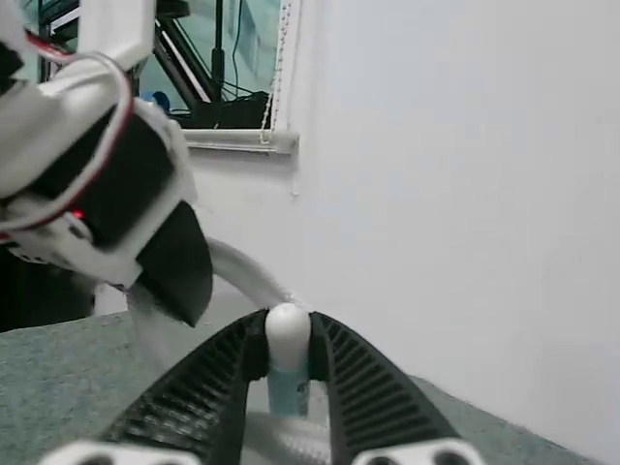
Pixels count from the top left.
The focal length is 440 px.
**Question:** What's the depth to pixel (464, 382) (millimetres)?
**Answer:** 480 millimetres

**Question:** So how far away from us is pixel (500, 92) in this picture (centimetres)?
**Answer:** 44 centimetres

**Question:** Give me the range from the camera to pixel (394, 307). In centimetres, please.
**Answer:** 54 centimetres

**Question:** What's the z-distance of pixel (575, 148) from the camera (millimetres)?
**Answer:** 396 millimetres

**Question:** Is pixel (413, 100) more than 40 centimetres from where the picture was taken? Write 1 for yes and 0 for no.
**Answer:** 1

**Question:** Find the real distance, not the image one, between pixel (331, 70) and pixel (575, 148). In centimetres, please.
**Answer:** 32 centimetres

